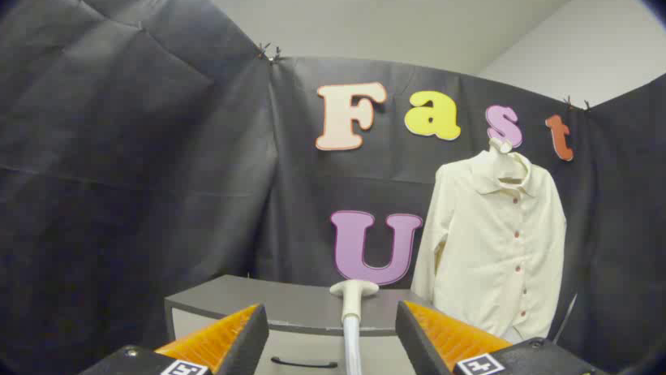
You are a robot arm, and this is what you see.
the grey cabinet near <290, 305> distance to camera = 45.0 cm
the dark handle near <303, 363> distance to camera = 32.6 cm
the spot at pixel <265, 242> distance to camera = 83.6 cm
